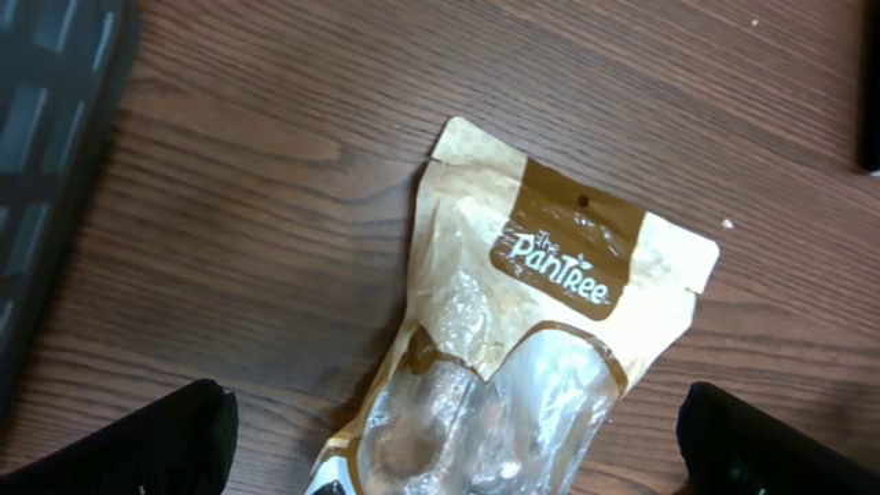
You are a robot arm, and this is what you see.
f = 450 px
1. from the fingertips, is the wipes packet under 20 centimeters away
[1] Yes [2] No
1
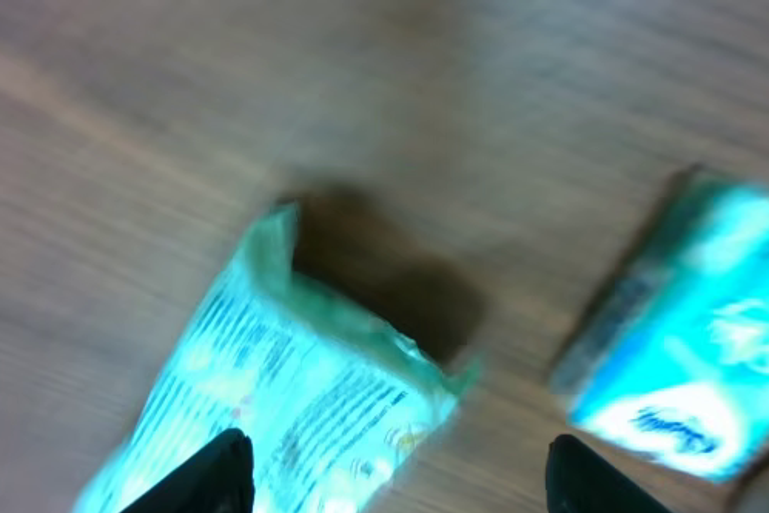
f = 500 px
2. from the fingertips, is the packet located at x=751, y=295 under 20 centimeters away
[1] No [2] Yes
2
